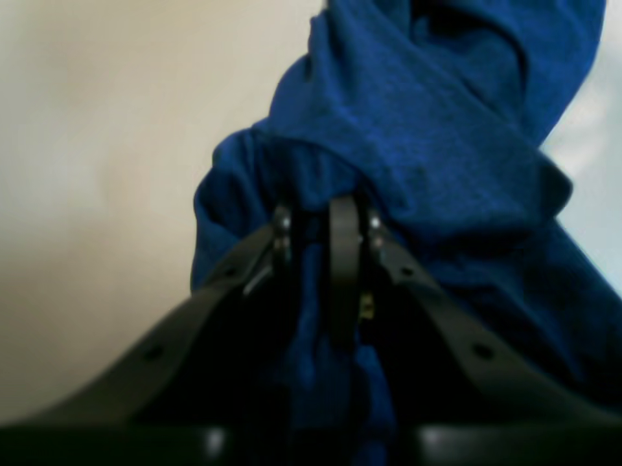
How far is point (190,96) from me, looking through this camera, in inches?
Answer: 7.7 in
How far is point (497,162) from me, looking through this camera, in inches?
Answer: 5.2 in
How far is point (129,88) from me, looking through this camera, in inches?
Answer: 7.8 in
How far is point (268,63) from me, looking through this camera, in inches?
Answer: 7.7 in
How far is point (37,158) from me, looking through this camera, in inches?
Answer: 7.6 in
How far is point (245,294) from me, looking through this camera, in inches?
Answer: 3.3 in
